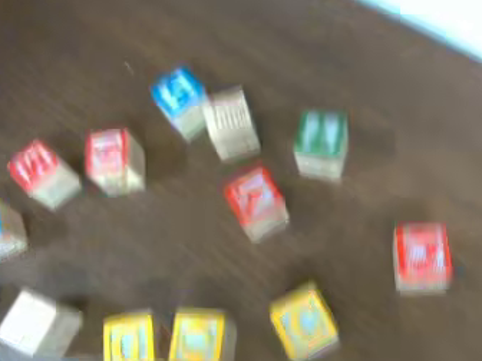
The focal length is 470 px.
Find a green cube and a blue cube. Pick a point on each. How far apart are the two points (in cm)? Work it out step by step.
Green cube: pixel (323, 138), depth ≈ 30.8 cm
Blue cube: pixel (180, 92), depth ≈ 33.6 cm
Offset across the image ≈ 10.9 cm
Depth offset = 33.6 - 30.8 = 2.8 cm
Straight-line distance = sqrt(offset across the image^2 + depth offset^2) = sqrt(10.9^2 + 2.8^2) = 11.3 cm
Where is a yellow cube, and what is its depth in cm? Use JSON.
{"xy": [201, 355], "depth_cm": 26.5}
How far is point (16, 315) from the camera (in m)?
0.29
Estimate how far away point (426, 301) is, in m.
0.29
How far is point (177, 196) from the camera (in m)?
0.34
